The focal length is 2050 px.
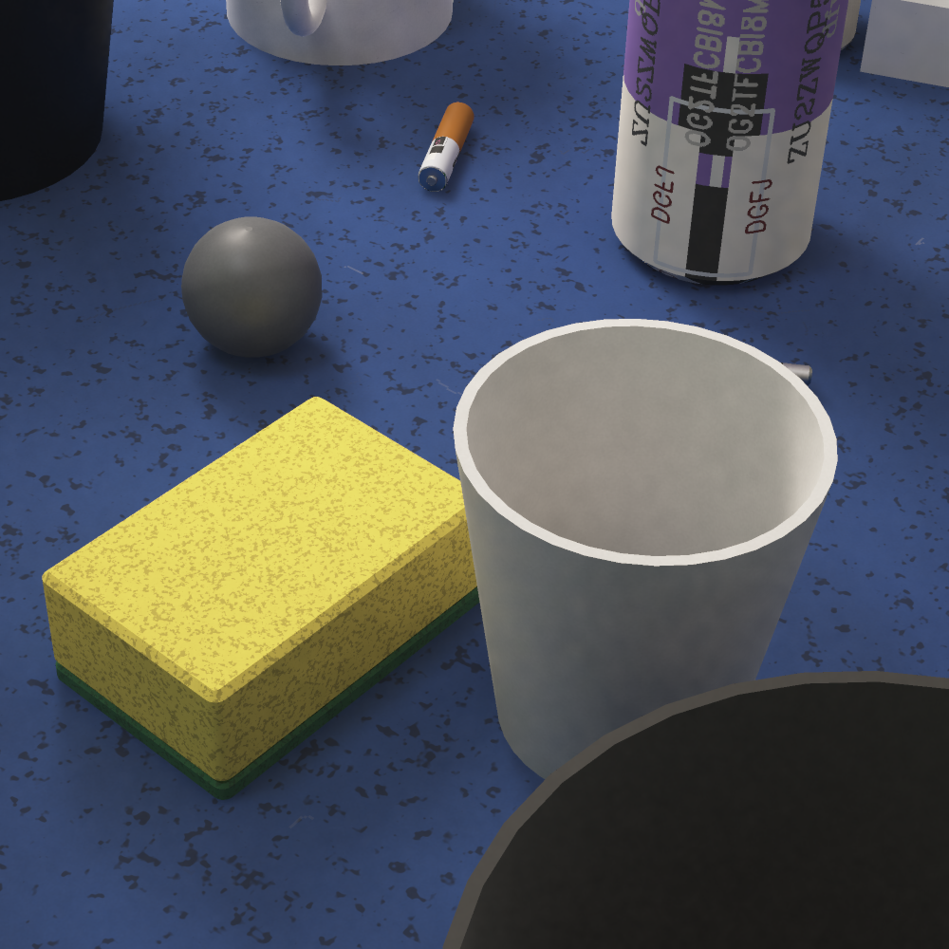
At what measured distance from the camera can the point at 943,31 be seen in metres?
0.76

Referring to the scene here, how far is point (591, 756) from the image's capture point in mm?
390

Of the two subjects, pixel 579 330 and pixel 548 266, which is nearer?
pixel 579 330

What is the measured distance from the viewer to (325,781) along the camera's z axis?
1.662 feet

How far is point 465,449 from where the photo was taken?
1.512 ft

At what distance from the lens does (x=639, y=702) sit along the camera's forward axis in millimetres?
472

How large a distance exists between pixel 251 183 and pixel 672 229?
15.2 cm

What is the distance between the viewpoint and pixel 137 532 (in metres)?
0.52

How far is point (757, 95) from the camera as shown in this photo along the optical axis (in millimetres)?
616

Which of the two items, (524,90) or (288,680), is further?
(524,90)

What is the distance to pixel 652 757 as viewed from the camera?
1.321 feet

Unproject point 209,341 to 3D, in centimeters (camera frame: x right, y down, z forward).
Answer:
(-8.1, -4.0, 62.1)

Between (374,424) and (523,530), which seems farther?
(374,424)

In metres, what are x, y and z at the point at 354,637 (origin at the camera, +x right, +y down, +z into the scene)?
(-0.030, 0.041, 0.511)

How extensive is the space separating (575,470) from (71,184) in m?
0.27

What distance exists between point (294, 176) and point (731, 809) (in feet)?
1.16

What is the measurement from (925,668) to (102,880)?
22.0 centimetres

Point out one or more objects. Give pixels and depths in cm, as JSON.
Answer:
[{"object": "sponge", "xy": [263, 594], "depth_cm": 50.2}, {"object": "ball", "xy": [251, 287], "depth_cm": 60.4}]
